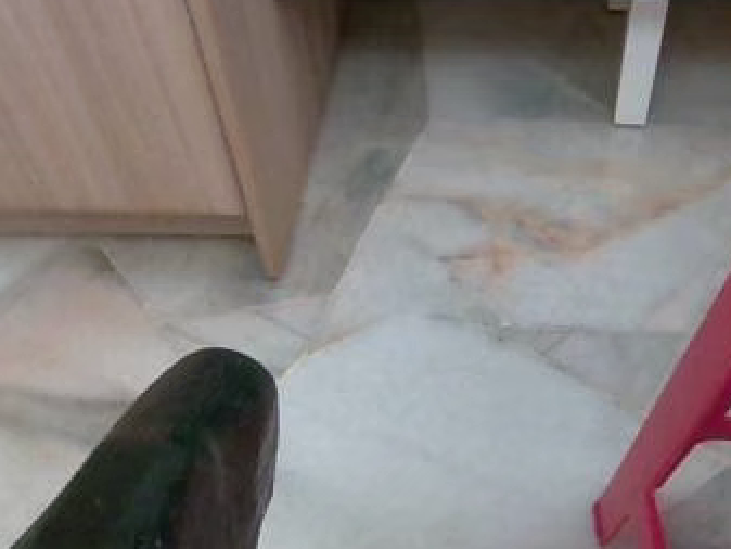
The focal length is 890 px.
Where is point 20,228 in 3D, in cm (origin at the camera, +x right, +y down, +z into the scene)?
(-35.4, -4.5, 95.0)

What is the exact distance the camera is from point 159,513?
68 mm

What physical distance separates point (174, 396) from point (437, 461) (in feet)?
2.287

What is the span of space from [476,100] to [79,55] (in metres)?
0.508

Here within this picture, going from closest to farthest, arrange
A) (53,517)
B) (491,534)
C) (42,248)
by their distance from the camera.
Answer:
1. (53,517)
2. (491,534)
3. (42,248)

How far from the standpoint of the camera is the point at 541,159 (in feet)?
3.322

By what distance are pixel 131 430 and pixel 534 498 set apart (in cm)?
69.2

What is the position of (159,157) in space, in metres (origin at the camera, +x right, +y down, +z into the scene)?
(-0.182, -0.102, 0.813)

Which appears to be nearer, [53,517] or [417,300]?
[53,517]

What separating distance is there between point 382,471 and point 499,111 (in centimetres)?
50.7

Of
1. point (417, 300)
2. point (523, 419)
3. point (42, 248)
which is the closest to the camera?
point (523, 419)

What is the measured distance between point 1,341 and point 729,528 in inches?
27.82

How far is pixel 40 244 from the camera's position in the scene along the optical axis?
98.2 centimetres

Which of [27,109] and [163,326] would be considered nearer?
[27,109]

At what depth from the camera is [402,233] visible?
0.952 m

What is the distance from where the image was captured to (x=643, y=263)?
0.893m

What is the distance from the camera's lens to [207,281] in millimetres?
927

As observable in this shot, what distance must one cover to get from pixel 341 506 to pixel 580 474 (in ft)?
0.685

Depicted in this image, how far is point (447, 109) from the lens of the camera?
108.5cm

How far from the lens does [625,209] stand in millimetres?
948

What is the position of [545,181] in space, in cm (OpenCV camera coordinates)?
(20.3, -10.4, 98.7)

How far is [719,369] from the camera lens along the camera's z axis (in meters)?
0.460

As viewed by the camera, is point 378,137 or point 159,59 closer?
point 159,59
